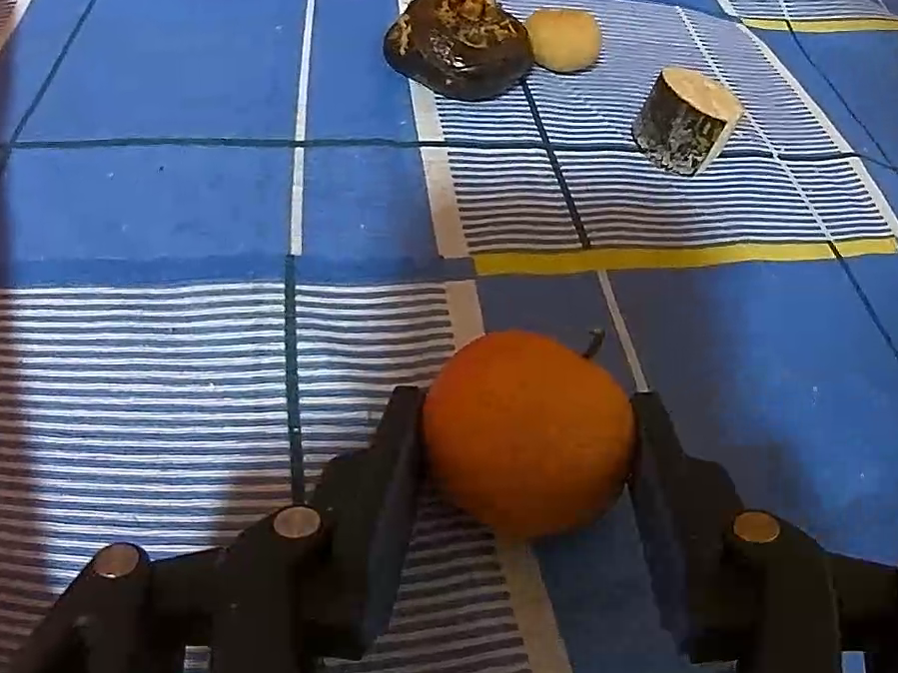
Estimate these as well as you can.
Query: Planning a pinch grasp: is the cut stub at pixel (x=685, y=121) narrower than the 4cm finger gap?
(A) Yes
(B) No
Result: A
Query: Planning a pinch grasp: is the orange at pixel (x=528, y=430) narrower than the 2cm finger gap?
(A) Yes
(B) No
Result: B
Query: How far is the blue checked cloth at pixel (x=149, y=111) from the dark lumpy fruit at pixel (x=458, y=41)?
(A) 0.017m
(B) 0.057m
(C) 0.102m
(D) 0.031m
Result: C
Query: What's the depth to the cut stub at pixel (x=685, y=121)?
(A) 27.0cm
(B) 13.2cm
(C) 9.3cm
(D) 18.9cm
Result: D
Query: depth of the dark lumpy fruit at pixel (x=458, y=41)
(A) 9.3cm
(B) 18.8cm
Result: B
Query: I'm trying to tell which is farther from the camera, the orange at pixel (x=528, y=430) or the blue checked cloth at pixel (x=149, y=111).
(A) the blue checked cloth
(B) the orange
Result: A
